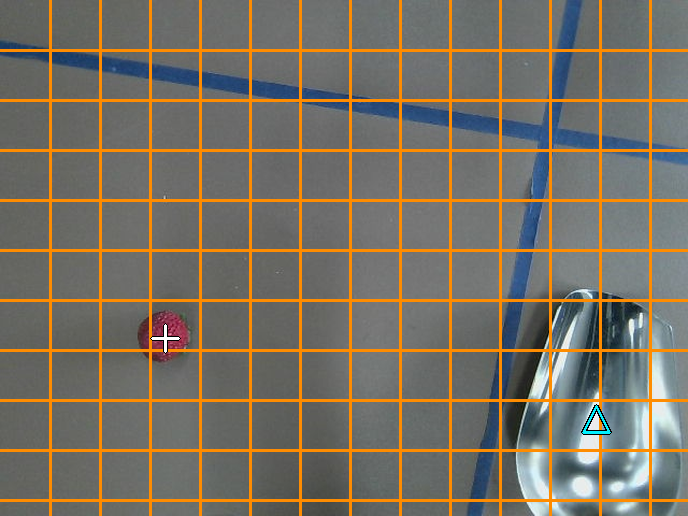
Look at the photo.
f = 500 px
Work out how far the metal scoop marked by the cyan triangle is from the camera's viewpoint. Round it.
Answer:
~12 in
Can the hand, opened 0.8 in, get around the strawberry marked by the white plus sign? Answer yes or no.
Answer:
no
